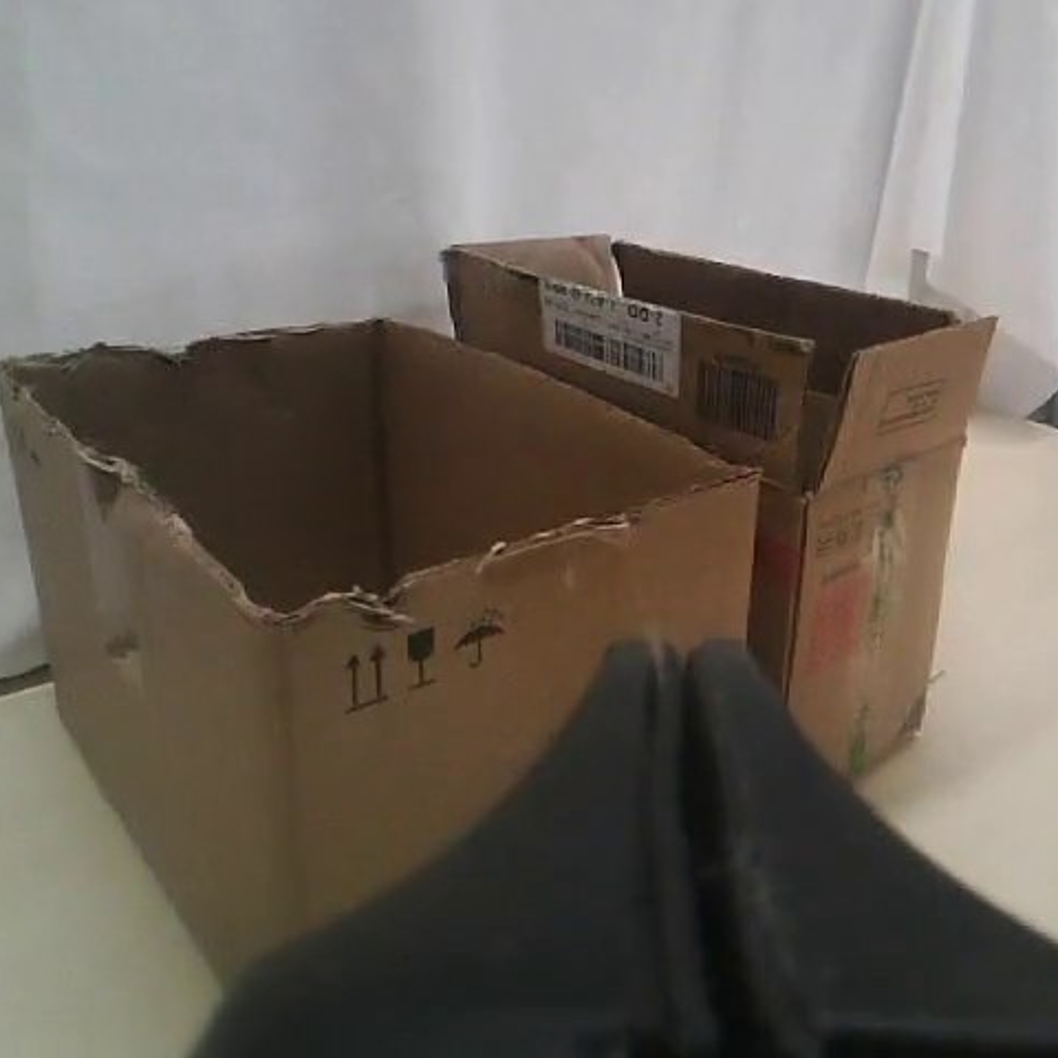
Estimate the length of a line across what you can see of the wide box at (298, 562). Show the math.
Physical span ≈ 32.3 cm
Edge pixels: (60, 705), (582, 392)
Span in the image = √((582 - 60)² + (705 - 392)²) = 609 px
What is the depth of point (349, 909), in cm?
37.4
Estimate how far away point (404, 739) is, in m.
0.368
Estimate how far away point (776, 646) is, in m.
0.505
